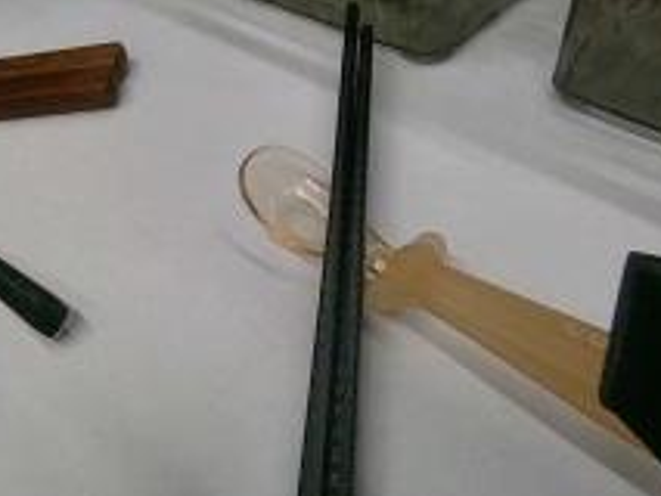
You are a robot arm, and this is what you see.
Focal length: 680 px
Operator: I need the actual distance from the surface at (283, 38) to the surface at (330, 305), not the on-screen one. Answer in a sentence.
Robot: The distance from the surface at (283, 38) to the surface at (330, 305) is 0.137 m.
Operator: please estimate depth for the surface at (35, 302)
Answer in a sentence.
Robot: The surface at (35, 302) sits 0.171 m from the camera.
Operator: Of the surface at (330, 94) and the surface at (330, 305), which lies nearer to the camera? Answer in a sentence.
Robot: Comparing the surface at (330, 94) with the surface at (330, 305), the nearer to the camera is the surface at (330, 305).
